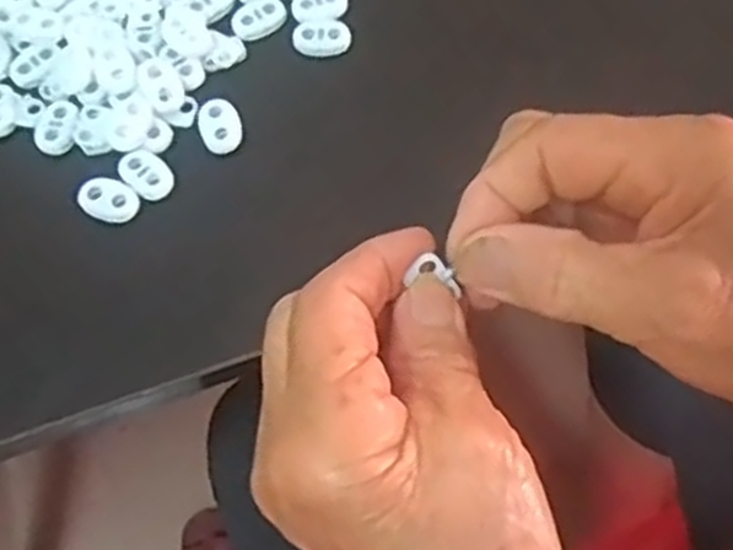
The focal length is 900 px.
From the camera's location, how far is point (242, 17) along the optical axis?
0.366 m

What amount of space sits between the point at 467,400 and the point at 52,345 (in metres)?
0.203

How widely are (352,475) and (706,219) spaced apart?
108mm

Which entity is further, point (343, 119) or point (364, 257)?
point (343, 119)

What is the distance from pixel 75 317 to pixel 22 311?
0.020 m

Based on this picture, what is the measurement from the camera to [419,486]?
198 mm

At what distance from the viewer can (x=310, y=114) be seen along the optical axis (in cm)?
41.2

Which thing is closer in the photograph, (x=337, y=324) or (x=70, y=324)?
(x=337, y=324)

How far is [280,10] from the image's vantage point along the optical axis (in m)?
0.367

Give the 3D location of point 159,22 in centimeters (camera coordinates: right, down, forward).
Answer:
(-8.3, -10.1, 36.4)

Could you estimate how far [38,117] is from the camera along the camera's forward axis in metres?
0.352

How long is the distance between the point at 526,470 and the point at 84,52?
0.248 m

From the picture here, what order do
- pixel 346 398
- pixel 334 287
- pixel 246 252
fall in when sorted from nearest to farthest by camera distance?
pixel 346 398 → pixel 334 287 → pixel 246 252

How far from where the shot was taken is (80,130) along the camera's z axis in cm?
34.8

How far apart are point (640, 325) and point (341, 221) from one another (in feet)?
0.687

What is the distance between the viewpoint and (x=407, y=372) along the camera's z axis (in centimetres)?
23.2

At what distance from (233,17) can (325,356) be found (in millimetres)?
205

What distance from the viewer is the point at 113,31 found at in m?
0.361

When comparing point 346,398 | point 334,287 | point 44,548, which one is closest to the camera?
point 346,398

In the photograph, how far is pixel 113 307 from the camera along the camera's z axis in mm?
374

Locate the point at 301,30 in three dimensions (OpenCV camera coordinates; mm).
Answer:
(-26, -98, 361)

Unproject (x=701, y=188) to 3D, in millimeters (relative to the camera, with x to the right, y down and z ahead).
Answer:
(83, -21, 219)

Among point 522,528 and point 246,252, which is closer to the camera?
point 522,528
